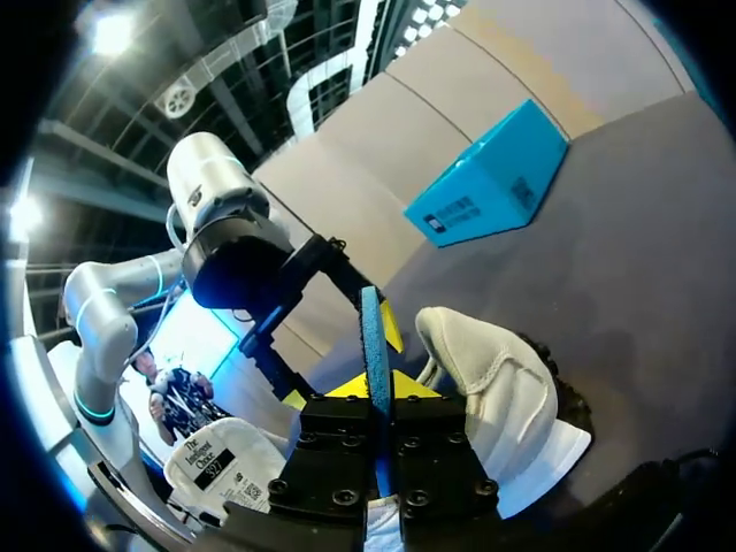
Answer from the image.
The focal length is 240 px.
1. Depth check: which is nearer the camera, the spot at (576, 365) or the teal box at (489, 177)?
the spot at (576, 365)
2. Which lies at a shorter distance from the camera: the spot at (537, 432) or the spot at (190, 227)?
the spot at (537, 432)
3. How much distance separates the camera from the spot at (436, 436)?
roughly 68 mm
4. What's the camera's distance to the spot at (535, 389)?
roughly 86 mm
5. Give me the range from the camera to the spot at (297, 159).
roughly 1546 mm
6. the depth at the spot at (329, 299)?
roughly 1659 mm
